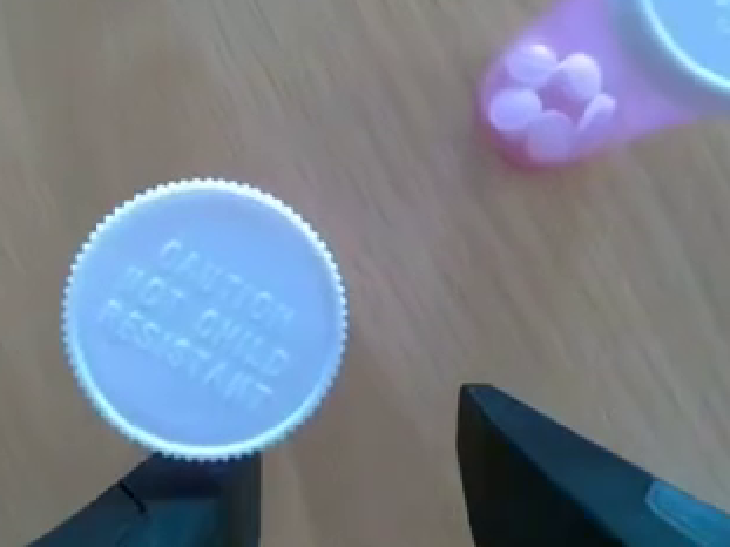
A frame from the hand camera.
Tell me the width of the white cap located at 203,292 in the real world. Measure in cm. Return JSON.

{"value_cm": 2.6}

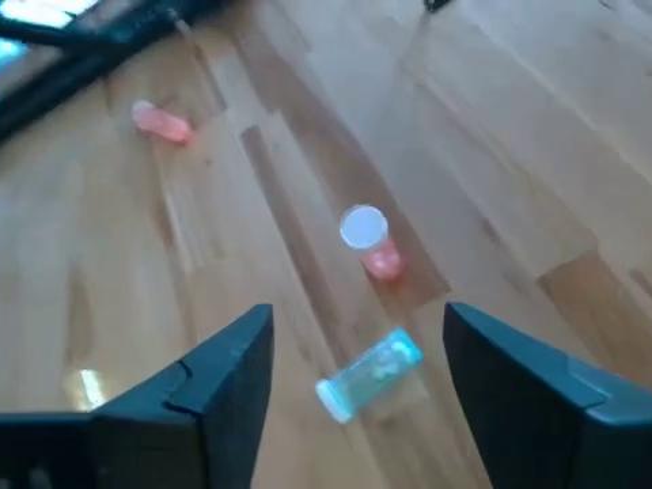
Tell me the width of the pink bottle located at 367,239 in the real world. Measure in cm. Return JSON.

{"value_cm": 2.0}

